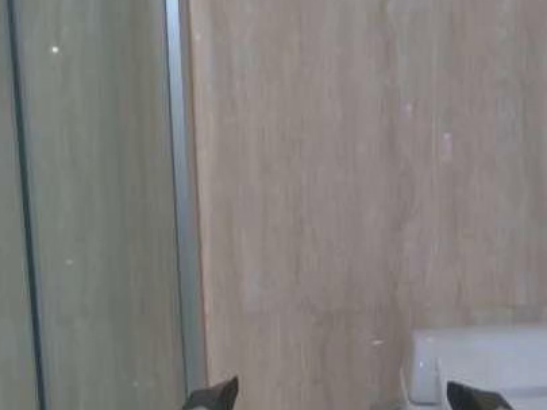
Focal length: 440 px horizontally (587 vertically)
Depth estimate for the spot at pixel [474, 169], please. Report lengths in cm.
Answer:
69.2 cm or so.
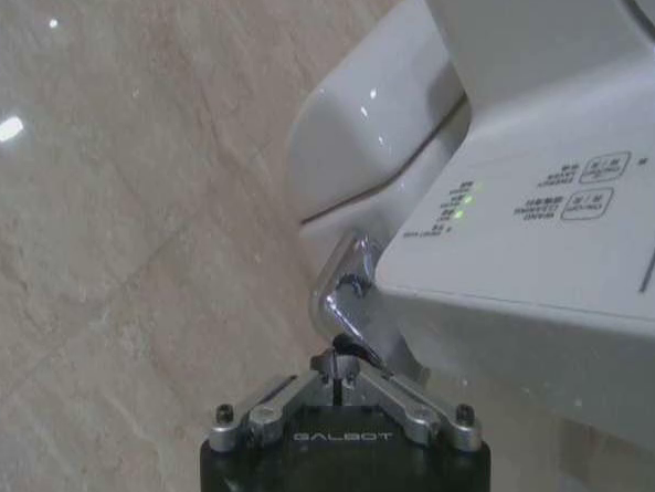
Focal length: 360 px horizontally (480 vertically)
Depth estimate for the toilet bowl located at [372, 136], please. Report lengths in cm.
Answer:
21.6 cm or so.
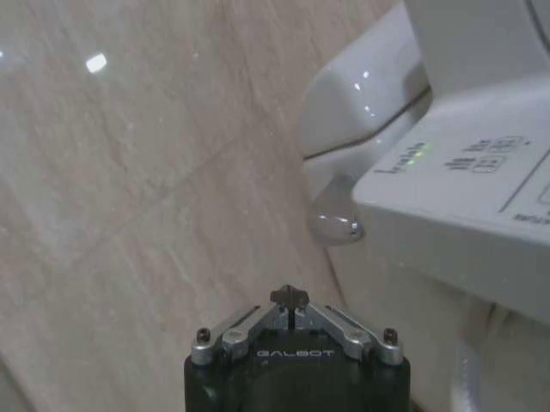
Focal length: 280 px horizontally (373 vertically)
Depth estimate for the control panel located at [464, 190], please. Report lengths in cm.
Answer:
13.1 cm or so.
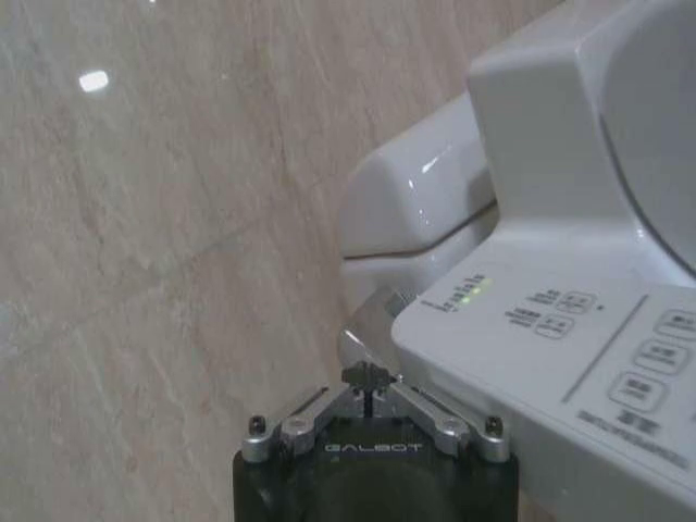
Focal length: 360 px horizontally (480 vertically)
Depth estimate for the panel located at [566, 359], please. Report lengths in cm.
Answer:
12.1 cm or so.
